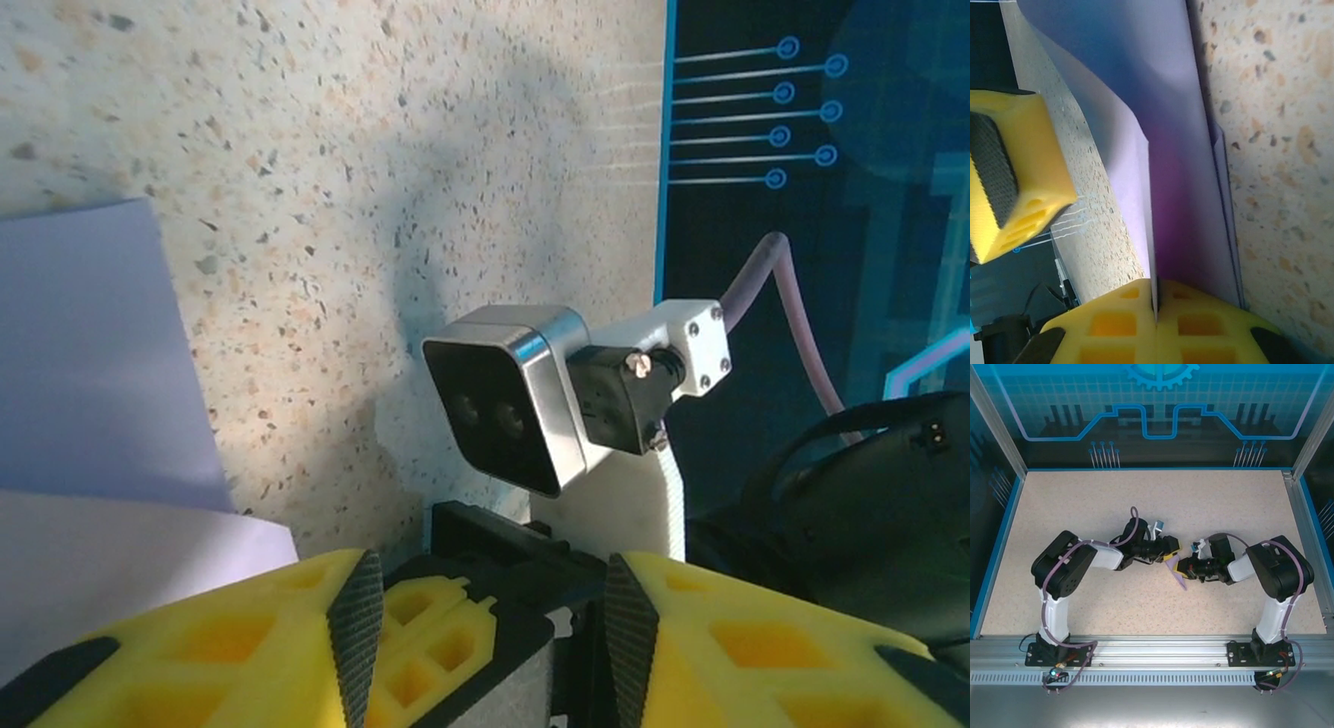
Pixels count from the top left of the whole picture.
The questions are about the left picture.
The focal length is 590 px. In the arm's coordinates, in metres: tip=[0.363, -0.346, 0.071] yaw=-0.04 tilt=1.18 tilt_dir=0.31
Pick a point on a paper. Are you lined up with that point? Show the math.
Paper: at (93, 379)
Going straight down, the gripper lands at: (225, 516)
Gap right in the image ~ -0.023 m
Gap up in the image ~ 0.031 m
Image right, in the arm's axes = (cos(yaw), sin(yaw)) = (cos(-0.04), sin(-0.04)) = (0.999, -0.040)
Image up, in the arm's axes = (-sin(yaw), cos(yaw)) = (0.040, 0.999)
Move = gap right * image right + gap up * image up = -0.023 * (0.999, -0.040) + 0.031 * (0.040, 0.999) = (-0.022, 0.032) m
New position = tip + move = (0.363, -0.346) + (-0.022, 0.032) = (0.341, -0.314) m
Distance to move = sqrt((-0.022)**2 + 0.032**2) = 0.039 m
Lined up (within 0.02 m)? 0.039 >= 0.02, so no
